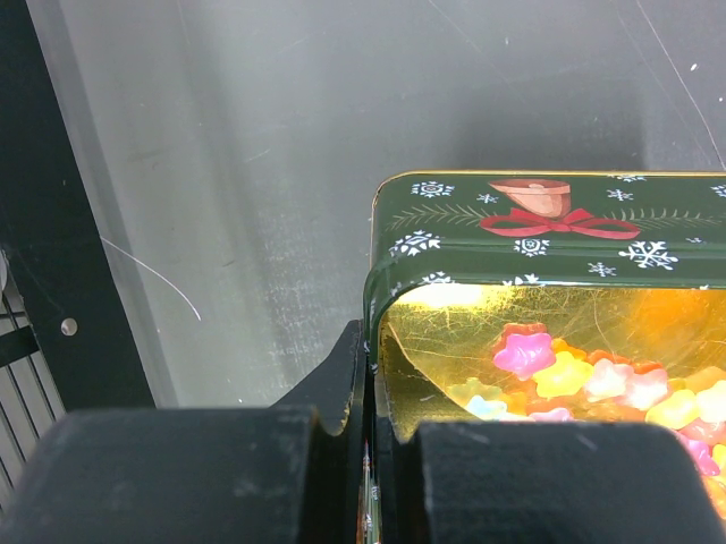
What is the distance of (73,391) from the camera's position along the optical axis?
0.198 meters

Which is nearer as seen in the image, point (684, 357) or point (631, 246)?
point (631, 246)

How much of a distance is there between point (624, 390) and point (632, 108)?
0.445 feet

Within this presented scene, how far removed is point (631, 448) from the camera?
32 mm

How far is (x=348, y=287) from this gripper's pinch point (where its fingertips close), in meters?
0.099

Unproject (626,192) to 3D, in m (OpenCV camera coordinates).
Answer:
(0.071, -0.022, 0.121)

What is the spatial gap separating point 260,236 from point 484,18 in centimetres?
15.6

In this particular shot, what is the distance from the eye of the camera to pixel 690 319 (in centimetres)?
16.3

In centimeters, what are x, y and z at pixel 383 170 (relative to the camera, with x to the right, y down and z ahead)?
(0.8, -5.3, 23.0)

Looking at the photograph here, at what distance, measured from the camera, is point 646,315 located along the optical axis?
0.539 ft

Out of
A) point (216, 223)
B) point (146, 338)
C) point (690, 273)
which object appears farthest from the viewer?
point (146, 338)

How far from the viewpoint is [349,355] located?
0.108m

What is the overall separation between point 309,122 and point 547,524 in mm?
222

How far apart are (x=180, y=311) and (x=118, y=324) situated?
0.036 m

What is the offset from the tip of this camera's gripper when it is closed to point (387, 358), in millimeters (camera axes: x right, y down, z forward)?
(3, 1, -45)

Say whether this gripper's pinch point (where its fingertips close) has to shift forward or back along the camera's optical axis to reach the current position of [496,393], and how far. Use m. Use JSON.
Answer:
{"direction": "forward", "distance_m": 0.023}

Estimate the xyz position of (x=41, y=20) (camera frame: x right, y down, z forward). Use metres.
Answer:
(-0.165, -0.127, 0.222)

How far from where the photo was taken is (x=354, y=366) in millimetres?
100

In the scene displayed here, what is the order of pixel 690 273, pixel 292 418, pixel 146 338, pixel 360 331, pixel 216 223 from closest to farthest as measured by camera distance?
pixel 292 418
pixel 690 273
pixel 360 331
pixel 216 223
pixel 146 338

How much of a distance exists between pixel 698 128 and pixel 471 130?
0.109m

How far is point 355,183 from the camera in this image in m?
0.232

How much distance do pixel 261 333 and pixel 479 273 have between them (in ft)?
0.606

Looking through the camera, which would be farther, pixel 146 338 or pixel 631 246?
pixel 146 338

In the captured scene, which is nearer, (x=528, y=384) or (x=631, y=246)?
(x=631, y=246)

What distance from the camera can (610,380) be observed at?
0.561 ft

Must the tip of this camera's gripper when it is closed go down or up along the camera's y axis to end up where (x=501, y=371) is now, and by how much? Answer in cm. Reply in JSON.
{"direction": "down", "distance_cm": 1.9}

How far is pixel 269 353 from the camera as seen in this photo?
26.1 cm
